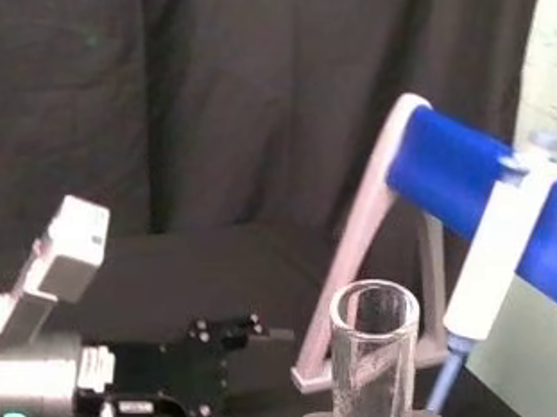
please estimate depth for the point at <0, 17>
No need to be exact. 29 in
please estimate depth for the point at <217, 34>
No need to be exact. 33 in
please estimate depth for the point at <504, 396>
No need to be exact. 43 in
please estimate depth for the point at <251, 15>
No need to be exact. 33 in
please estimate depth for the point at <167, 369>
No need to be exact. 19 in
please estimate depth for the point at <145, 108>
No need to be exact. 33 in
